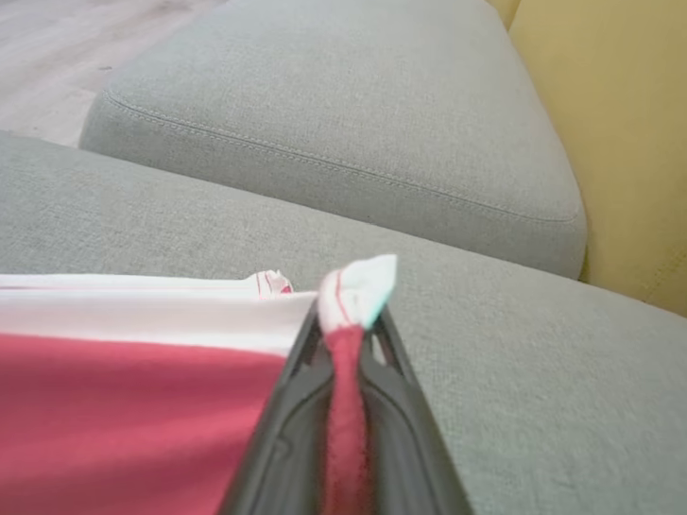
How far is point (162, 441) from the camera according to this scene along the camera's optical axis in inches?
5.16

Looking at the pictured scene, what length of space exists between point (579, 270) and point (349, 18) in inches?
19.90

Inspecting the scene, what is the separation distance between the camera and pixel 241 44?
55.9 cm

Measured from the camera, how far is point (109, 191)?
28.7 cm

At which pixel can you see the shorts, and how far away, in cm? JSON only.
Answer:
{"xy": [2, 420], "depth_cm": 12.7}

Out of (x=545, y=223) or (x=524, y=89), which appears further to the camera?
(x=524, y=89)

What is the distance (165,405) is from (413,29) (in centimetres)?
76.8

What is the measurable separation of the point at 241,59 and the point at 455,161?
267 millimetres

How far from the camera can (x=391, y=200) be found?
0.462 m

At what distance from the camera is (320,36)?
0.624 metres

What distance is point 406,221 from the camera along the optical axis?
0.464 meters

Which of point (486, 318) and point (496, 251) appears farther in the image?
point (496, 251)

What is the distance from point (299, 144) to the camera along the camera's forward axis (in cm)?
46.1

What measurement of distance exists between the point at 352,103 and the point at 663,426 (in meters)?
0.401

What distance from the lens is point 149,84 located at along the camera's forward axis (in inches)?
18.66

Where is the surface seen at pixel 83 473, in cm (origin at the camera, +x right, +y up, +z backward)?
(-7.0, -5.8, -12.2)

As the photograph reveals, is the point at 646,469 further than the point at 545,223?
No

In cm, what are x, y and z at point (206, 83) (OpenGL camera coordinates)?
(-14.1, 17.9, -48.2)
